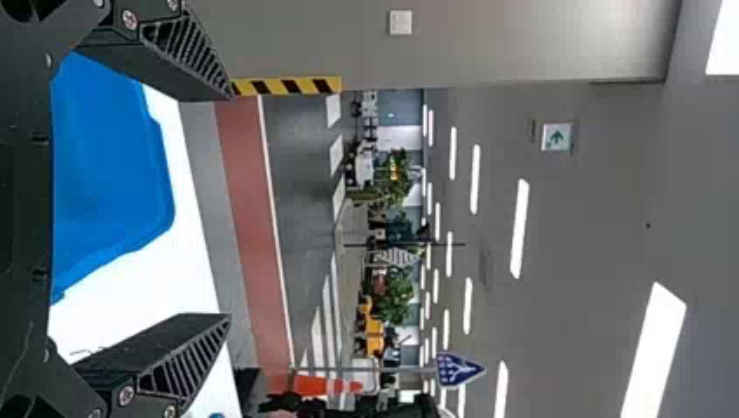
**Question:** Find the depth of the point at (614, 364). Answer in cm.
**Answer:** 277.0 cm

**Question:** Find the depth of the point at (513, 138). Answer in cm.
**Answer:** 483.2 cm

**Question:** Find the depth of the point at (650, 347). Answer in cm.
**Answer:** 230.6 cm

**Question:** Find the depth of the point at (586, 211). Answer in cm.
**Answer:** 310.1 cm

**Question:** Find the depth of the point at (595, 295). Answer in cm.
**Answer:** 300.6 cm

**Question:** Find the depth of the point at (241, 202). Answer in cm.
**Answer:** 279.0 cm

